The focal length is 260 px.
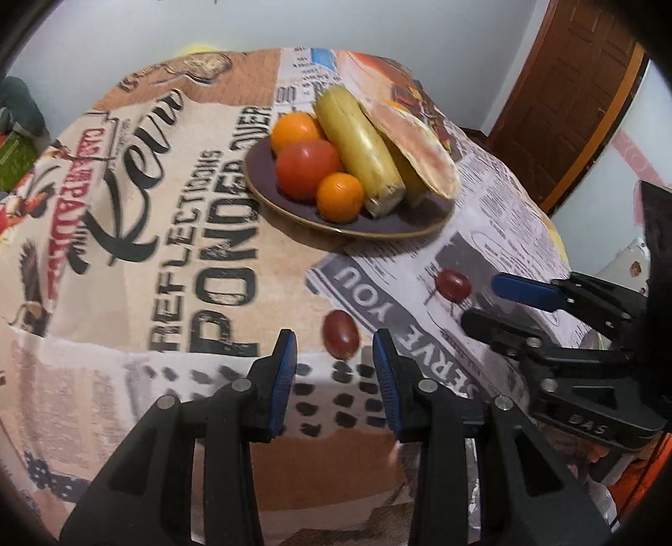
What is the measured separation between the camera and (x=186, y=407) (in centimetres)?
6.8

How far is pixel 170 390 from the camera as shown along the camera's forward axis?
0.107 metres

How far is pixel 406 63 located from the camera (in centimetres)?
109.4

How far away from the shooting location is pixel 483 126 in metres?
1.711

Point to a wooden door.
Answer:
[580, 96]

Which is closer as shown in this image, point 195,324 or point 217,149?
point 195,324

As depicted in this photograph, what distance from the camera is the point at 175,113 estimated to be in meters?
0.233

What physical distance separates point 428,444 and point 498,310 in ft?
0.560

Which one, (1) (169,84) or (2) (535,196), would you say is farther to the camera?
(2) (535,196)

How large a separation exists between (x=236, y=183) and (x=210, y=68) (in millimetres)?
334

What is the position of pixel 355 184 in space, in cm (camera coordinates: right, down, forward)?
(1.3, -6.0, 16.8)

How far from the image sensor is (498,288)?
16.0 cm

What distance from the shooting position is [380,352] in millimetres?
101

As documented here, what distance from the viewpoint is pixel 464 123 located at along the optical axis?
1658mm

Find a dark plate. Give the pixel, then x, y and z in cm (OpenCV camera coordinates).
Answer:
(268, 189), at (-5.0, -6.2, 18.1)

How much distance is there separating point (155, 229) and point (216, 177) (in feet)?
0.243

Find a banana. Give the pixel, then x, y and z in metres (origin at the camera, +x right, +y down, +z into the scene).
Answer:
(357, 142), at (0.015, -0.095, 0.171)

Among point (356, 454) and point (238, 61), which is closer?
point (356, 454)

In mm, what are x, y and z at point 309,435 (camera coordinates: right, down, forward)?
(-13, 83, 113)

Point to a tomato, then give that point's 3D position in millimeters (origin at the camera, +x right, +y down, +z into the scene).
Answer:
(305, 168), at (-22, -73, 169)

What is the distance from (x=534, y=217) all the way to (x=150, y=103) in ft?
1.841
